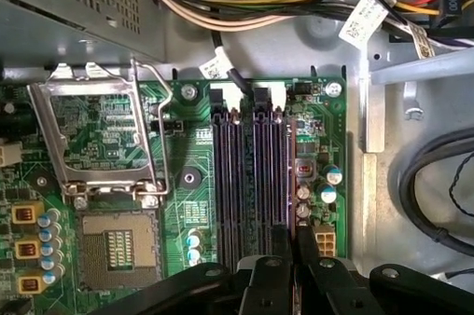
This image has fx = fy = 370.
Hey, the place where the ram seen at (292, 178) is: how would the open CPU socket seen at (118, 249) have to move to get there, in the camera's left/right, up/down and forward/back? Report lengths in inches.
3.5 right, 1.5 up and 0.4 back
Is the open CPU socket narrow enough to fit between fingers with a 4 inches opening? Answer yes or no.
yes
